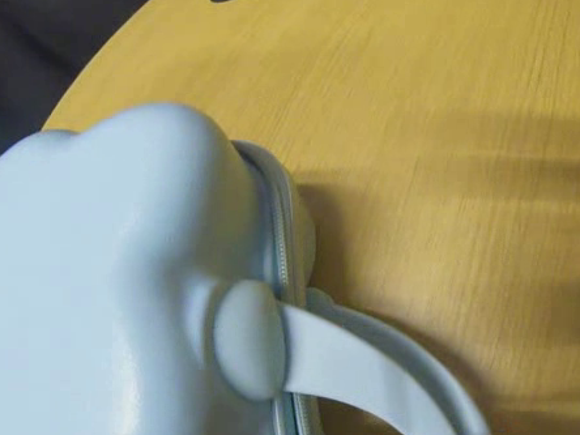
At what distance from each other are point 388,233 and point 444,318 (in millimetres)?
54

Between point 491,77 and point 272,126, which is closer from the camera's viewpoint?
point 491,77

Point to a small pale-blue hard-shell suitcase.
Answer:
[68,354]

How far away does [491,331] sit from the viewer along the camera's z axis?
161mm

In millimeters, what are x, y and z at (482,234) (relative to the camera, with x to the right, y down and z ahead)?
(89, 8, 180)

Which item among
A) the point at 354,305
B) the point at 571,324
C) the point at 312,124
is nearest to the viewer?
the point at 571,324

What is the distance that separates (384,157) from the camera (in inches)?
8.55

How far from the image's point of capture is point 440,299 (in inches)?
6.92

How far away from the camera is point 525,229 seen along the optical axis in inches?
6.77

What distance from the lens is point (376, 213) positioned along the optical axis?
20.5cm

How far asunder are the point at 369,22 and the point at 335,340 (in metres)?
0.255

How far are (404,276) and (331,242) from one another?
1.68 inches

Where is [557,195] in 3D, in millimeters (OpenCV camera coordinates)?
(126, -16, 172)

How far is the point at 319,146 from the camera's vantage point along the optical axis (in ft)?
0.775

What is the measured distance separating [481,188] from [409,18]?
164 mm

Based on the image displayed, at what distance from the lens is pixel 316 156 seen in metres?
0.234

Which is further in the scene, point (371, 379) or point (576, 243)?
point (576, 243)

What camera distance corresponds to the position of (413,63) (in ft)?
0.786
